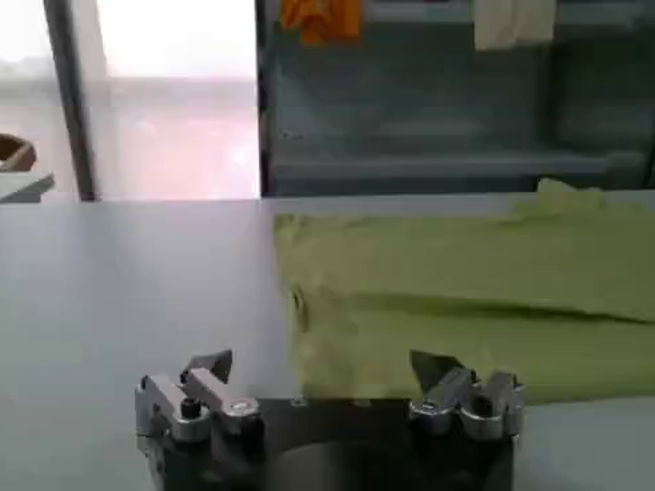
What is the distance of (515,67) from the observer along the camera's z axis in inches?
57.25

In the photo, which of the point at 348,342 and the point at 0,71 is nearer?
the point at 348,342

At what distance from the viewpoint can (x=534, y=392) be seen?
0.762ft

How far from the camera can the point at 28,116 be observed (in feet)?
5.080

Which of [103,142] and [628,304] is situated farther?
[103,142]

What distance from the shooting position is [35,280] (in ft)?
1.111

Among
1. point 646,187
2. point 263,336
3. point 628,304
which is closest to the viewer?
point 263,336

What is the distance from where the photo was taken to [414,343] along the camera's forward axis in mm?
272

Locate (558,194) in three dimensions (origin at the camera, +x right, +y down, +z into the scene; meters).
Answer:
(0.290, -0.065, 0.577)

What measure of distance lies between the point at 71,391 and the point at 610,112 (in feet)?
4.703

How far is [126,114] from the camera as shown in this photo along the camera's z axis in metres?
1.571

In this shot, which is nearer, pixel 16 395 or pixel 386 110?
pixel 16 395

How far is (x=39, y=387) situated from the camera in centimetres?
22.2

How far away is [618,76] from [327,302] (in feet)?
4.202

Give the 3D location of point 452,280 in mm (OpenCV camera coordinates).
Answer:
(99, 28, 356)

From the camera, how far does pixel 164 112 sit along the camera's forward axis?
5.178 ft

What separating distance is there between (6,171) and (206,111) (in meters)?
0.691

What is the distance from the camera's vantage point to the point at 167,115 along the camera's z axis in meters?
1.582

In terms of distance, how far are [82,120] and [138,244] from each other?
56.01 inches

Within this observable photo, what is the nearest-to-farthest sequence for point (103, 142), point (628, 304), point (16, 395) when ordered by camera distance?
point (16, 395)
point (628, 304)
point (103, 142)

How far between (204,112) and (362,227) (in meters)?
1.299

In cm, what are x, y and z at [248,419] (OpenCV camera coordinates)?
(-2.4, 5.3, 13.2)

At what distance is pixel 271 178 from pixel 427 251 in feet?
2.189
